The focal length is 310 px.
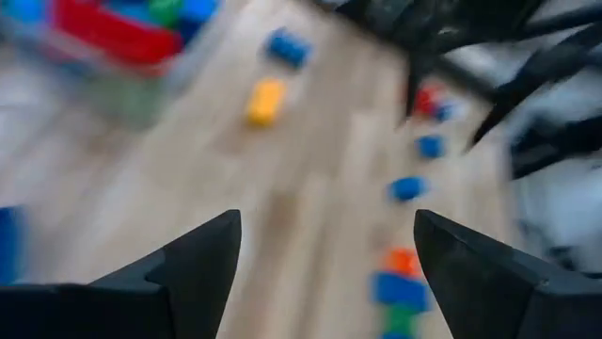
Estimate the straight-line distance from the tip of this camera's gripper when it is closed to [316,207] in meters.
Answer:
0.262

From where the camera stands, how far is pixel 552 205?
227.9 cm

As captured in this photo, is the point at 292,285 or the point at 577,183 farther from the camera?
the point at 577,183

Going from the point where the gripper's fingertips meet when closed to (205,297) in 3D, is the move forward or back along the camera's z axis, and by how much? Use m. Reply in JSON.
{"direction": "back", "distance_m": 0.034}

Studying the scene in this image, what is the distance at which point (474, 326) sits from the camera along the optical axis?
0.076m

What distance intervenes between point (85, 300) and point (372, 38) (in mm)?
638

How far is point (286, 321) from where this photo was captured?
0.298 metres

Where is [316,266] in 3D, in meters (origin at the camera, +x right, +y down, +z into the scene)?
(0.015, 0.104, 0.336)

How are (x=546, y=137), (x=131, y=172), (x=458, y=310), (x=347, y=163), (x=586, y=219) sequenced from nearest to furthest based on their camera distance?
(x=458, y=310) → (x=131, y=172) → (x=347, y=163) → (x=546, y=137) → (x=586, y=219)

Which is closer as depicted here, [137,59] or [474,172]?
[137,59]

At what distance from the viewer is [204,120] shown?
0.365 m

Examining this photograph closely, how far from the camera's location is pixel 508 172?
0.565 m

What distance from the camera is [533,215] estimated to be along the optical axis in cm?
217.4

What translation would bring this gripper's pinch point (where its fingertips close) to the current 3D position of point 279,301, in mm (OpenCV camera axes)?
(-33, 111, 195)

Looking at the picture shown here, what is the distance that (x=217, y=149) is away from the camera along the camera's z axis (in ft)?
1.162

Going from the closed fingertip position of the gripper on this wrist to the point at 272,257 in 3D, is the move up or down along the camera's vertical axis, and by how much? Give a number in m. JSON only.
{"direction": "down", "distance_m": 0.071}

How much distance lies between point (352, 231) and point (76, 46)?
0.321 metres

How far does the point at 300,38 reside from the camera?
50.6 centimetres

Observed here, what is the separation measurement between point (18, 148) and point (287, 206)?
0.262m

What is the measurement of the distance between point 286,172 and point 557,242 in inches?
101.15

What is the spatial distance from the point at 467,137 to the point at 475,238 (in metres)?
0.556

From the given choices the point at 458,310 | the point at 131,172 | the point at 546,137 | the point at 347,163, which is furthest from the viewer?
the point at 546,137

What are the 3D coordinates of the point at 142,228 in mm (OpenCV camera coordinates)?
(-151, 53, 286)

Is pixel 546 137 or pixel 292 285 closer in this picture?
pixel 292 285

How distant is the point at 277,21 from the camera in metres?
0.505

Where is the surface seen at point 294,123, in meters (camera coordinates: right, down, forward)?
(-0.011, -0.066, 0.417)

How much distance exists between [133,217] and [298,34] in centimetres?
38.6
